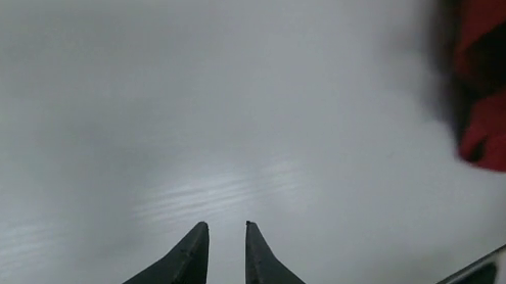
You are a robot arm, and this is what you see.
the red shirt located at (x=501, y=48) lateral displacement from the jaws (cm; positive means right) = 24.4
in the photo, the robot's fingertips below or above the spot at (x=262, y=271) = above
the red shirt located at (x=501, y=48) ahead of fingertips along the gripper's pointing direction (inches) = 9.8
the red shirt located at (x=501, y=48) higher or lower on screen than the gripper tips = higher
